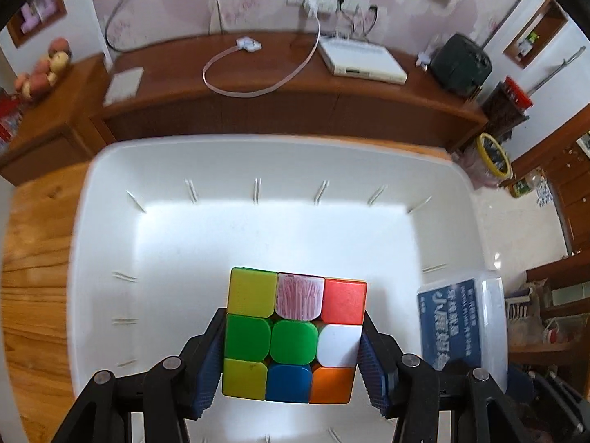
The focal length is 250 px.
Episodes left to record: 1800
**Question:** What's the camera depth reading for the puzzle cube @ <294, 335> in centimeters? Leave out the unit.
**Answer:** 8.7

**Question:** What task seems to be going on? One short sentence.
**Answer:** The gripper seems to be moving a puzzle cube over a white bin, either picking it up or putting it in.

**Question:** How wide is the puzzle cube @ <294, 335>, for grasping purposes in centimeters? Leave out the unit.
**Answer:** 1.7

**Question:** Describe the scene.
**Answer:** A black gripper holds a colourful puzzle cube above a large white bin on a wooden surface. A clear container with a blue label is on the right side of the bin. Behind it is a brown wooden surface with a white cable and a white box-shaped device, and some round fruit sits at the upper left.

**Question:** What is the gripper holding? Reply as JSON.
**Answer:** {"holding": "puzzle cube"}

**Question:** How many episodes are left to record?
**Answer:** There are 1800 episodes left to record.

